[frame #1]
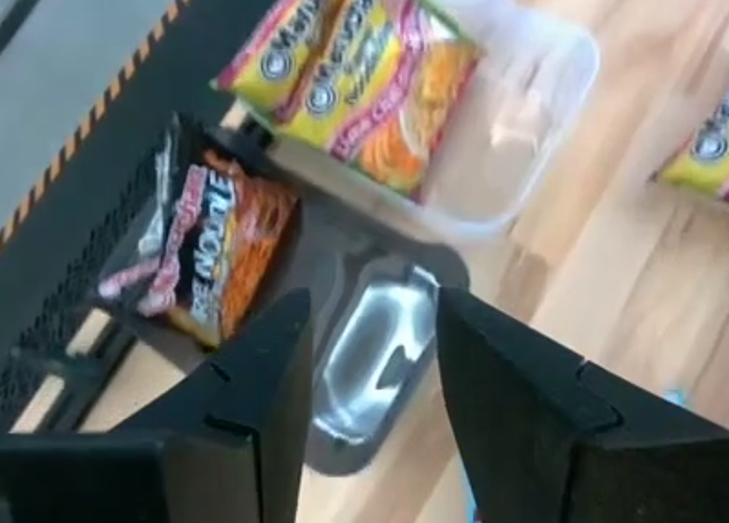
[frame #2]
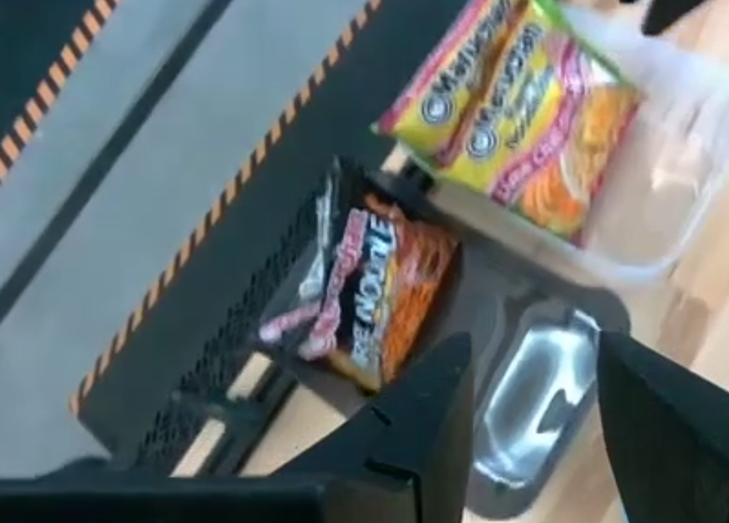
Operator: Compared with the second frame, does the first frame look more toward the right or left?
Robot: right
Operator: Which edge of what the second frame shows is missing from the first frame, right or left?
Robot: left
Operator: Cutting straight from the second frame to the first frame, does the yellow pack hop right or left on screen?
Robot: left
